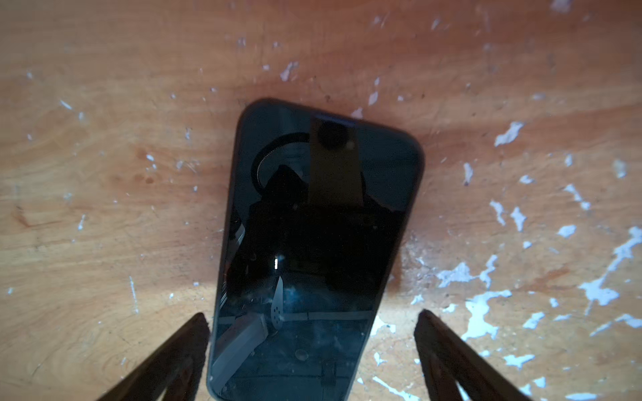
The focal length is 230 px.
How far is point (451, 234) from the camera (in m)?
0.103
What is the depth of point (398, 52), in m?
0.088
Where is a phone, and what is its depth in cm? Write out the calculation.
Pixel: (323, 243)
Edges: (221, 246), (391, 268)
Size in the image = √((391 - 221)² + (268 - 246)²) = 171 px
True size ≈ 8.1 cm
Depth = focal length · true size / size in the image = 230 · 8.1 / 171 = 10.9 cm
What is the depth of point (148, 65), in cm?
9.5
